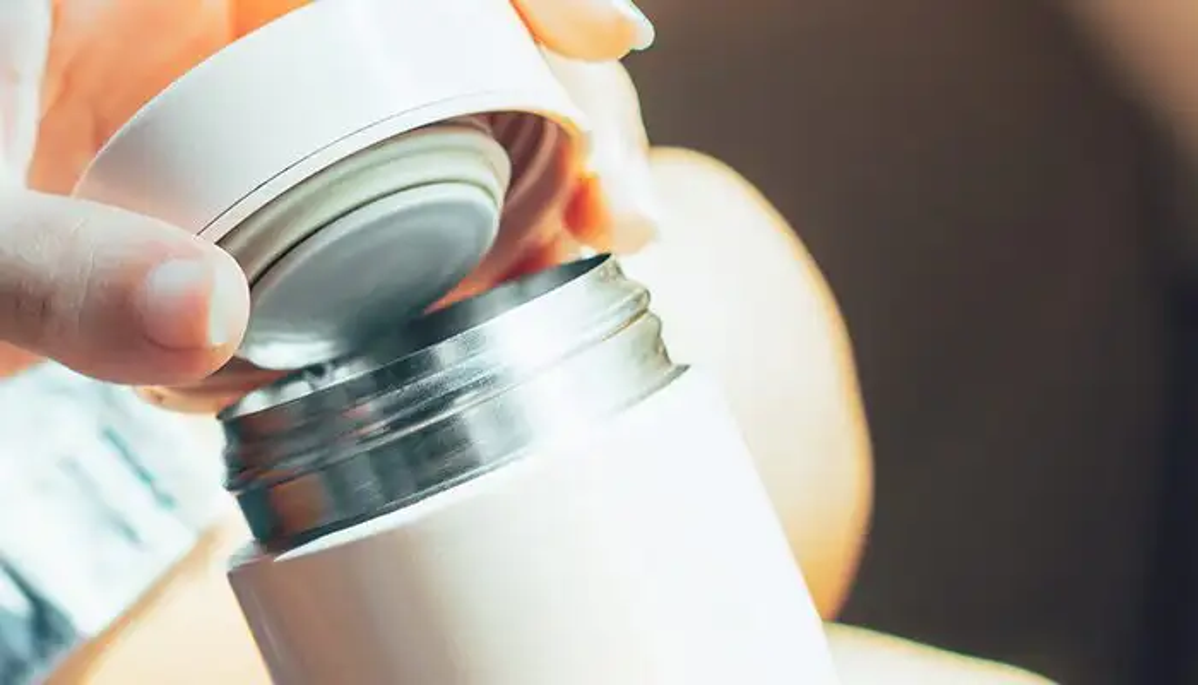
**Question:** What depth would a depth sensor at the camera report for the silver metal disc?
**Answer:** 9.5in

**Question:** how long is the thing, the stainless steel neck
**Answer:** 2.1in

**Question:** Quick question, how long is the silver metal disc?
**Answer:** 1.4in

